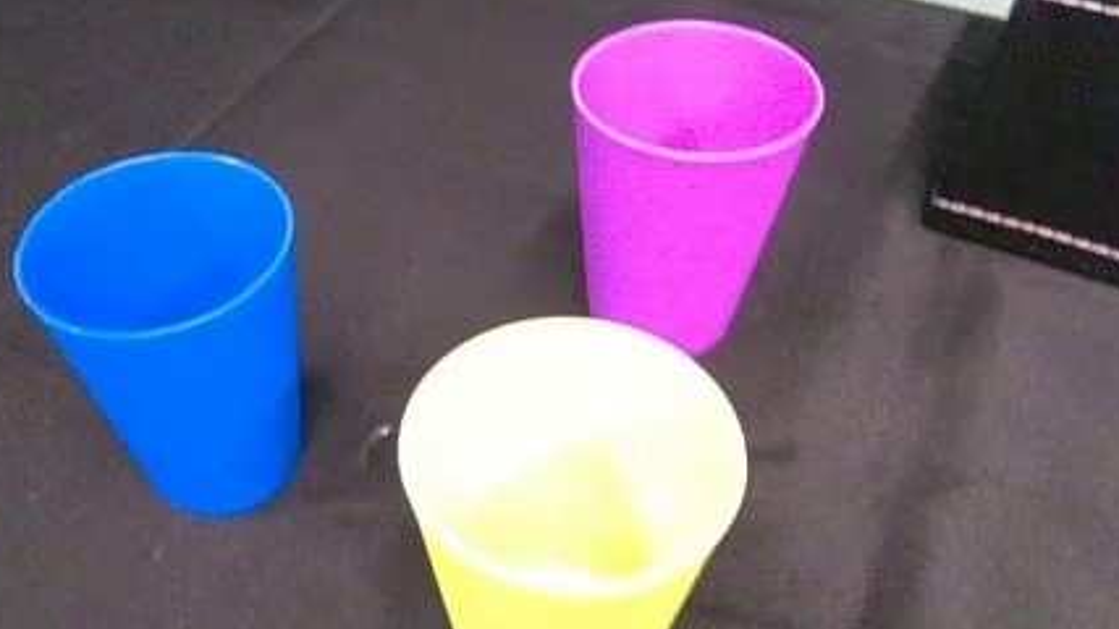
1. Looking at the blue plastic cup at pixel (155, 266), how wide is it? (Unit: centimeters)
5.5 centimeters
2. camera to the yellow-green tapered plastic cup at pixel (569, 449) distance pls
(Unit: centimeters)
22.9 centimeters
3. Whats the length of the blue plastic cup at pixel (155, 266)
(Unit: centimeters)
8.7 centimeters
